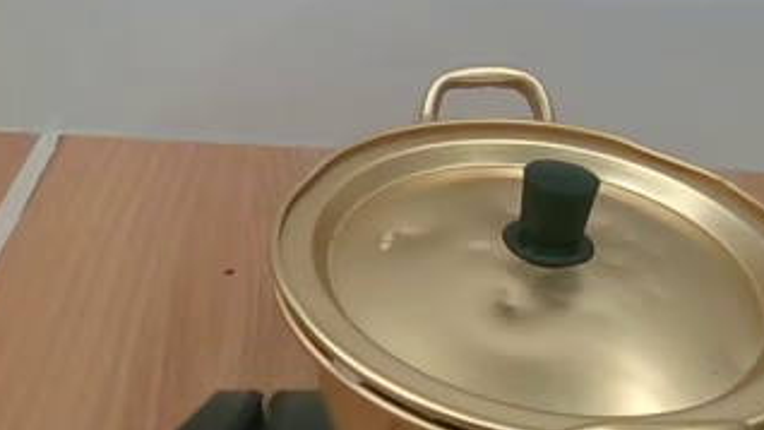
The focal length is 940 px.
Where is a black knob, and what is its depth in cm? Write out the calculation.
Pixel: (548, 236)
Opposite edges: (545, 267), (556, 162)
Apparent span = sqrt((556 - 545)^2 + (267 - 162)^2) = 106 px
Physical span ≈ 3.1 cm
Depth = focal length * physical span / apparent span = 940 * 3.1 / 106 = 27.5 cm
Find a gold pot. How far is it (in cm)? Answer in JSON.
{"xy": [558, 327], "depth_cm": 25.3}
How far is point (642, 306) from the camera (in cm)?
26.4
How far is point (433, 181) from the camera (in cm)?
32.9
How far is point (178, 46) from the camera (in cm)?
46.6
